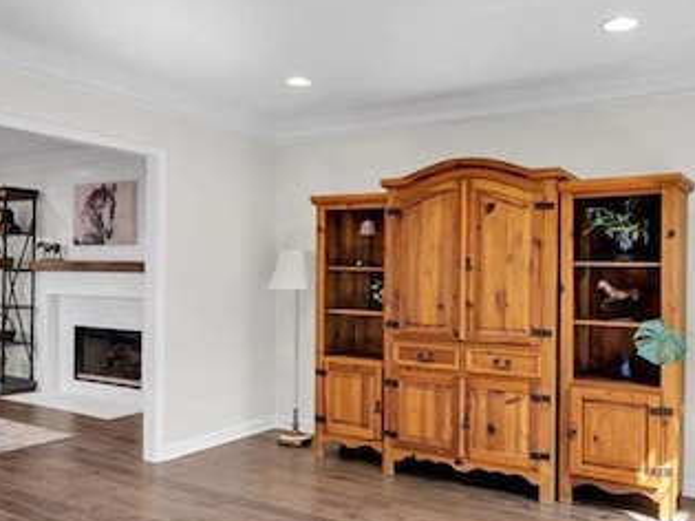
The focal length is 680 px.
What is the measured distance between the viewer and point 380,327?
16.9 ft

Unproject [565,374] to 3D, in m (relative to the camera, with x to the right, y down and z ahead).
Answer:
(1.27, 0.66, 3.85)

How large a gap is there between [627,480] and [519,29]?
247cm

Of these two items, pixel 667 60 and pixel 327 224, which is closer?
pixel 667 60

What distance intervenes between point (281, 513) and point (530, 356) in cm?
166

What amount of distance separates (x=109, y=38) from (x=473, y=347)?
8.82 feet

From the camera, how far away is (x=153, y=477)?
14.3 ft

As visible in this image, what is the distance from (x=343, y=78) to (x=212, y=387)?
246 cm

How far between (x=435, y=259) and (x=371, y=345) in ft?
3.88

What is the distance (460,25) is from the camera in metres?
3.41

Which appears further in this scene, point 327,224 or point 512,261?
point 327,224

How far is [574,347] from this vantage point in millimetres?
4070

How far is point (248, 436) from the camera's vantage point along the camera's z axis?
5427 mm

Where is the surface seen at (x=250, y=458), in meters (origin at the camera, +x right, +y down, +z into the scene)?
(-0.68, 1.40, 4.80)

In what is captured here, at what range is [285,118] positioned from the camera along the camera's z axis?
553 cm

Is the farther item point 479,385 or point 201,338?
point 201,338

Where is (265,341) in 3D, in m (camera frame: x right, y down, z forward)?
(-0.67, 0.67, 5.67)

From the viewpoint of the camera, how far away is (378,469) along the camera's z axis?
4.56 m

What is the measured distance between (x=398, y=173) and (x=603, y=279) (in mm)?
1739

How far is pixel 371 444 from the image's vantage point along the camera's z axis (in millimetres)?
4575

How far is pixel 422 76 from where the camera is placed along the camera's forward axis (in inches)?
168
